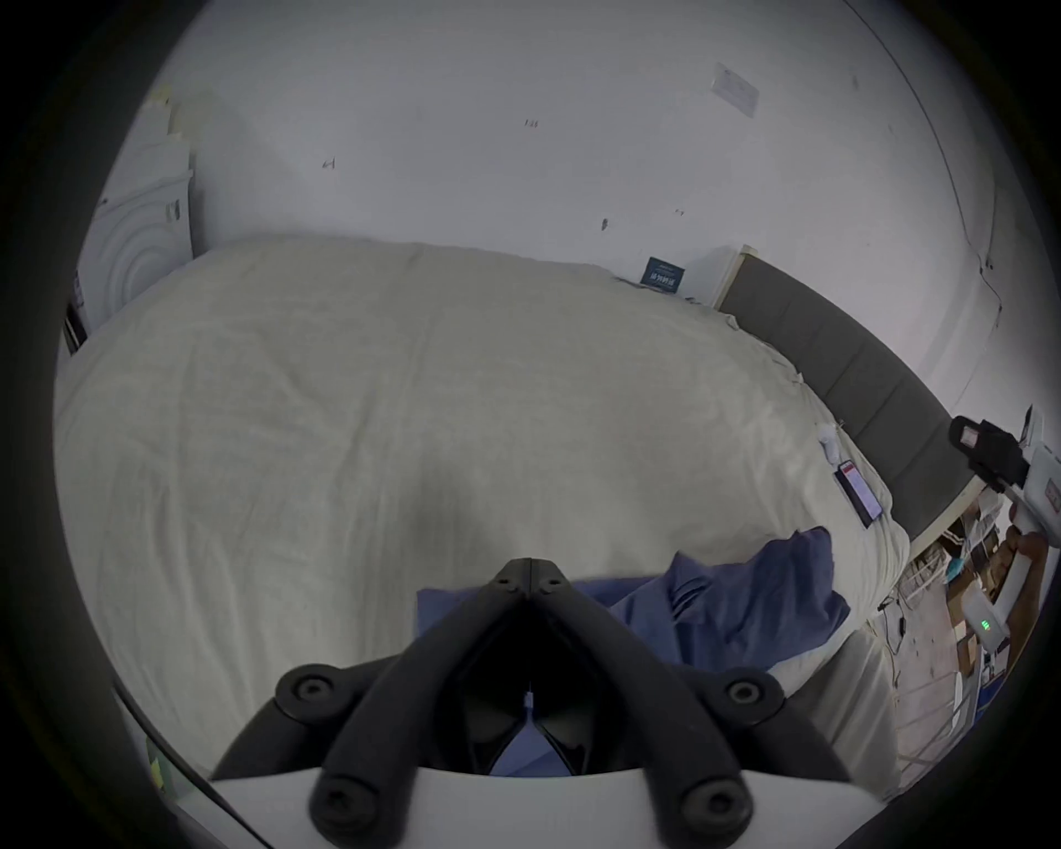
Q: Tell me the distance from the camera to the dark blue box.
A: 43.9 in
